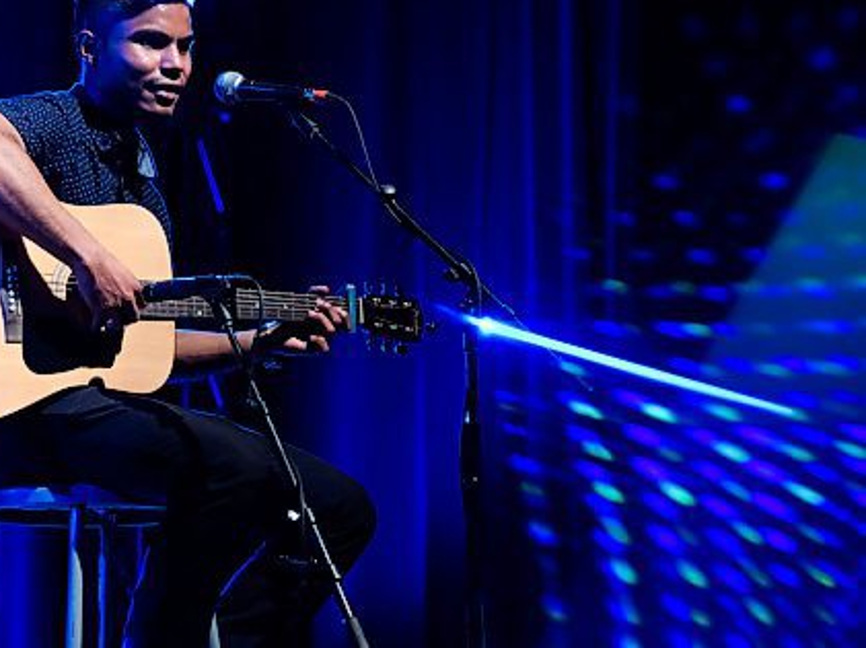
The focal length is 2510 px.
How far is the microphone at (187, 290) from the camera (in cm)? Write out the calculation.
Edge pixels: (142, 289), (233, 288)
Physical span across the line of sight ≈ 15.7 cm
Span in the image = √((233 - 142)² + (289 - 288)²) = 91 px
Distance from the camera = focal length × physical span / span in the image = 2510 × 15.7 / 91 = 433.0 cm
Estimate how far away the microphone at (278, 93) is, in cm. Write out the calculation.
Edge pixels: (213, 91), (328, 92)
Physical span across the line of sight ≈ 24.3 cm
Span in the image = √((328 - 213)² + (92 - 91)²) = 115 px
Distance from the camera = focal length × physical span / span in the image = 2510 × 24.3 / 115 = 530.4 cm
